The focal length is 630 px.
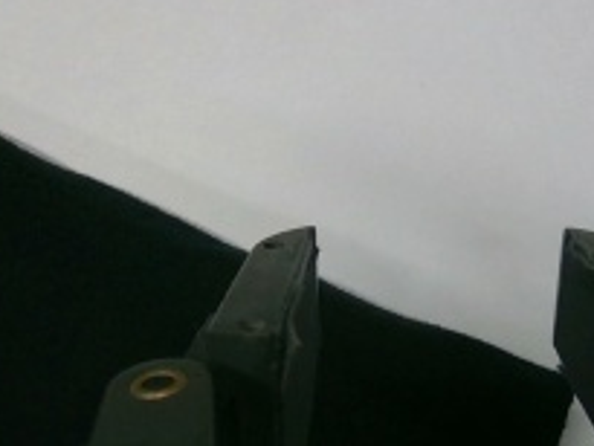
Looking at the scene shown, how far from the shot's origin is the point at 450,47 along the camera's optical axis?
189 mm

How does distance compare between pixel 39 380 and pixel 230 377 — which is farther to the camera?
pixel 39 380

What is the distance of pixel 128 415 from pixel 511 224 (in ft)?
0.39

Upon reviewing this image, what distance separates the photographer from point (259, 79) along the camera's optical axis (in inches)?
7.73

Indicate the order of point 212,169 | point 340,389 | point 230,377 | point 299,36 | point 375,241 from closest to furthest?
point 230,377 < point 340,389 < point 375,241 < point 212,169 < point 299,36

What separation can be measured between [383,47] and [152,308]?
105mm

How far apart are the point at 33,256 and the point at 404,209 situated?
93mm

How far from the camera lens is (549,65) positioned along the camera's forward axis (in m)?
0.18

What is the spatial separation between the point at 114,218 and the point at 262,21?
0.280ft

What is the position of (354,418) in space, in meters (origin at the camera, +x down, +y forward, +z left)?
(0.041, 0.129, -0.012)

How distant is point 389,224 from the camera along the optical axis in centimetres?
16.3

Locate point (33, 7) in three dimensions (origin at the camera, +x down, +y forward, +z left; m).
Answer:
(-0.074, 0.231, 0.089)

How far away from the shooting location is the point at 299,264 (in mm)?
91

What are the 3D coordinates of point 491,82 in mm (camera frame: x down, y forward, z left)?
(-41, 180, -57)

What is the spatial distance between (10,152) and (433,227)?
0.378 ft

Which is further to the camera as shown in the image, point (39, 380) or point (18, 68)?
point (18, 68)

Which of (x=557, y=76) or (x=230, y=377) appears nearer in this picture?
(x=230, y=377)

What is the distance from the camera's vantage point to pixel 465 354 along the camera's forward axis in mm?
128

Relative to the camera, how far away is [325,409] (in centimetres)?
12.7

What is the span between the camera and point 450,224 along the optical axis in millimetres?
160

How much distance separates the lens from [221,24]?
0.21 meters

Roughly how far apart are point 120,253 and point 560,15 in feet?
0.48

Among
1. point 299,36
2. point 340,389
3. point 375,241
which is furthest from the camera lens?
point 299,36
